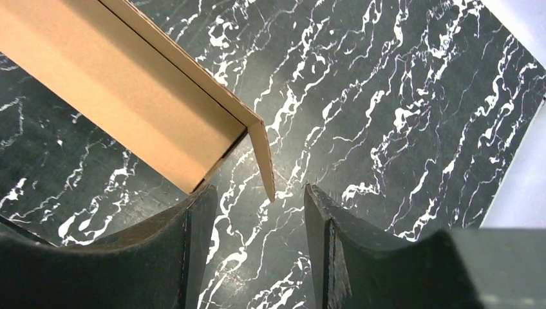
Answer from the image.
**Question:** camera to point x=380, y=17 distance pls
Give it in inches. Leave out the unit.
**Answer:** 17.5

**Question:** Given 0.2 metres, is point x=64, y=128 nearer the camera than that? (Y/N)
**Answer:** N

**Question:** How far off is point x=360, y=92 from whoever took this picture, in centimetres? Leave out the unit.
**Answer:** 42.9

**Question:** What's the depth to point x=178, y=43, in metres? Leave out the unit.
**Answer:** 0.360

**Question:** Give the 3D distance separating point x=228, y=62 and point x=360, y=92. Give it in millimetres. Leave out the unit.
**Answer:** 204

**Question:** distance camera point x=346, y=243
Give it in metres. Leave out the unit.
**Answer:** 0.072

